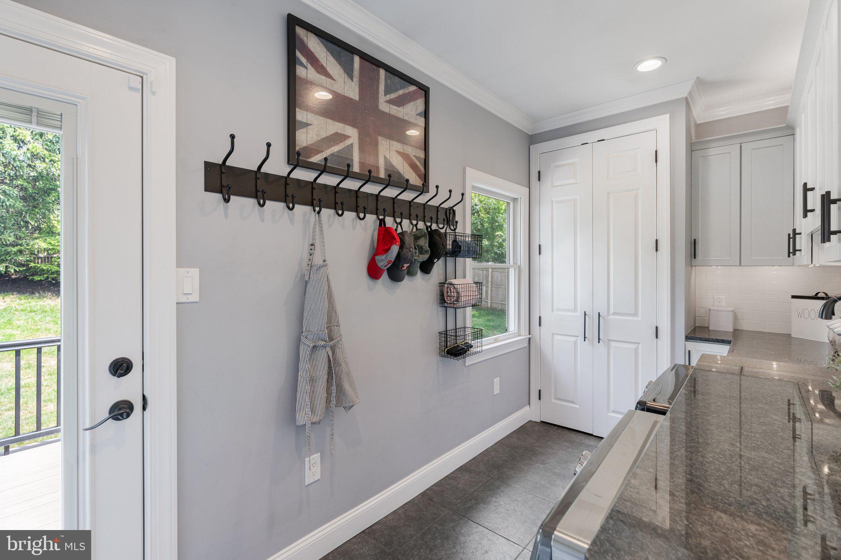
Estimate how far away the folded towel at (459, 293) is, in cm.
249.2
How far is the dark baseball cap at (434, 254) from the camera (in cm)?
226.0
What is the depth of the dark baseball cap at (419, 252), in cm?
220.1
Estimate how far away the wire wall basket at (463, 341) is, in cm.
249.7
